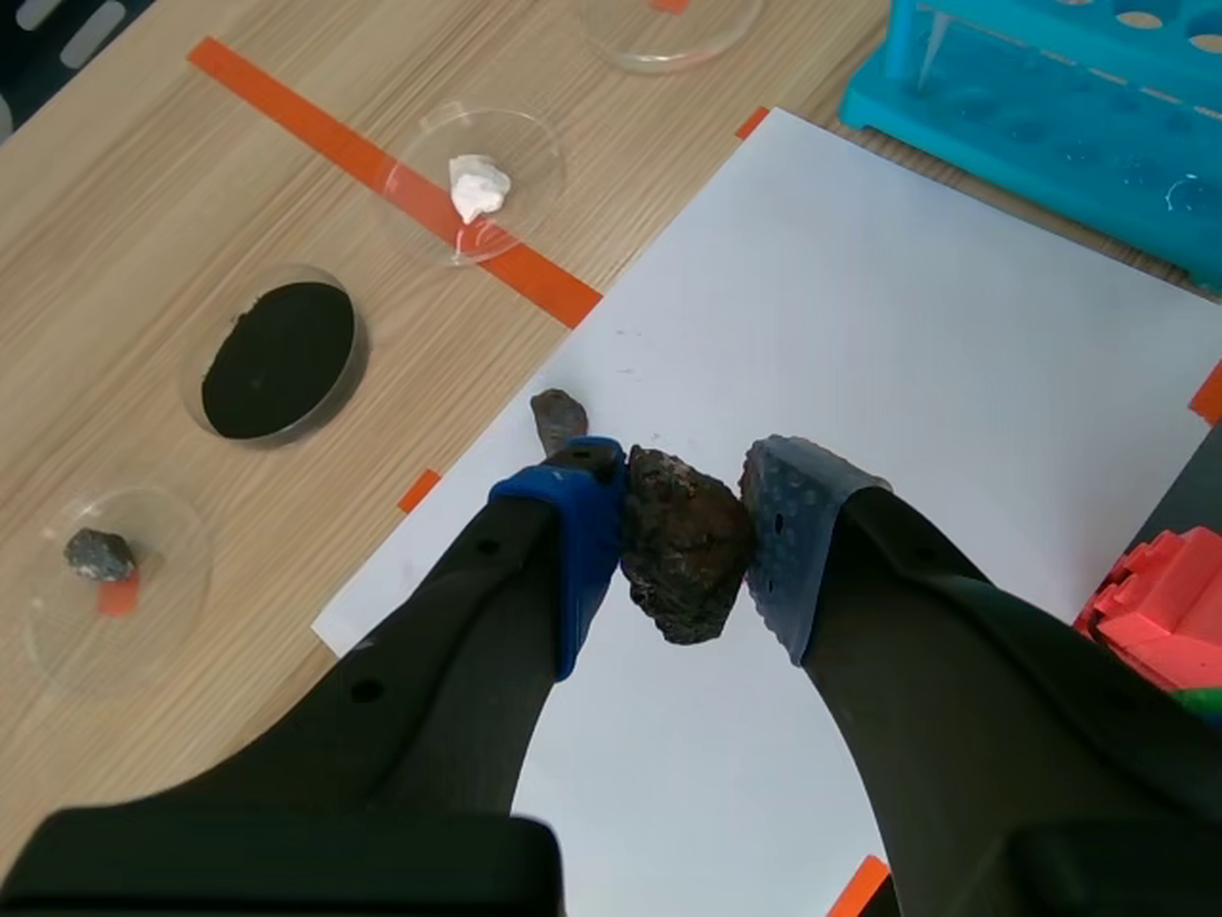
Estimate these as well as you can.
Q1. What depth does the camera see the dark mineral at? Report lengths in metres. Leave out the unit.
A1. 0.139

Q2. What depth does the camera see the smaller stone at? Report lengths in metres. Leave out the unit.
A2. 0.280

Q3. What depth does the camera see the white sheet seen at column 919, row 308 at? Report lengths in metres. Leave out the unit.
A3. 0.285

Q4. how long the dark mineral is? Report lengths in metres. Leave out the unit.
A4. 0.035

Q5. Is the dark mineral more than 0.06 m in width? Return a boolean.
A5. False

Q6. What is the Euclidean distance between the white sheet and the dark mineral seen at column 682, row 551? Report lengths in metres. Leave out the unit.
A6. 0.194

